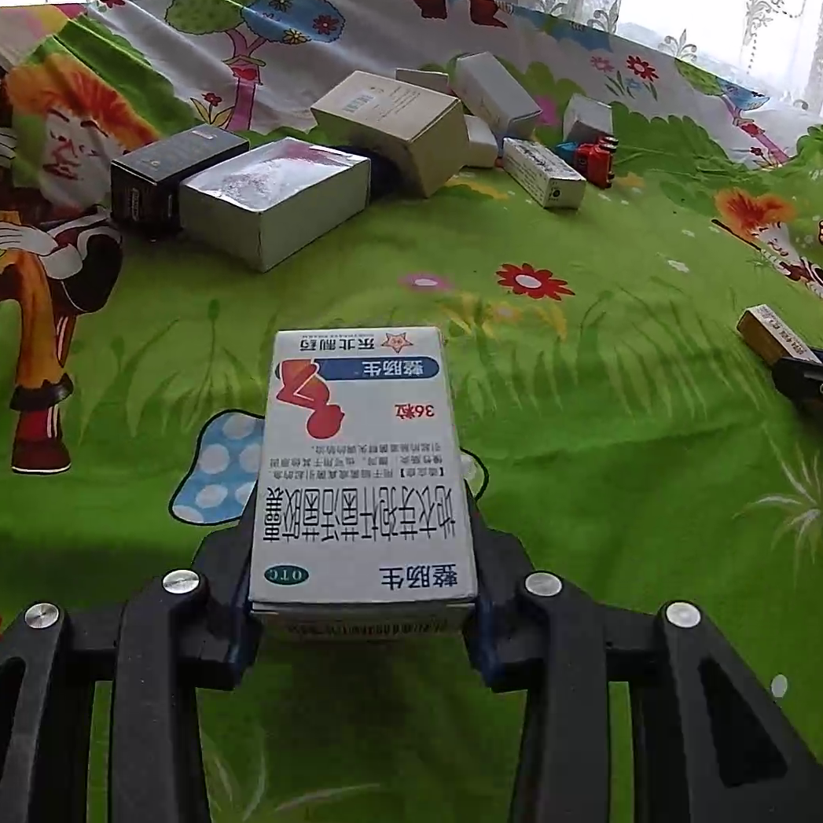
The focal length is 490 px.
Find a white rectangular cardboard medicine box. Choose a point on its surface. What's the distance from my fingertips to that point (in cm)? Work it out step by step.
Where the fingertips would meet: at (358, 489), depth ≈ 13.1 cm
White rectangular cardboard medicine box: at (362, 464), depth ≈ 9.1 cm
Ahead = object depth - fingertip depth = 9.1 - 13.1 = -4.0 cm
Right of the fingertips ≈ 0.1 cm
Down from the fingertips ≈ -1.6 cm
Total distance = √(ahead² + right² + down²) = √((-4.0)² + 0.1² + (-1.6)²) = 4.3 cm
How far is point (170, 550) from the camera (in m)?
0.126
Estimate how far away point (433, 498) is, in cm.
8.6
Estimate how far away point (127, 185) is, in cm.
22.8
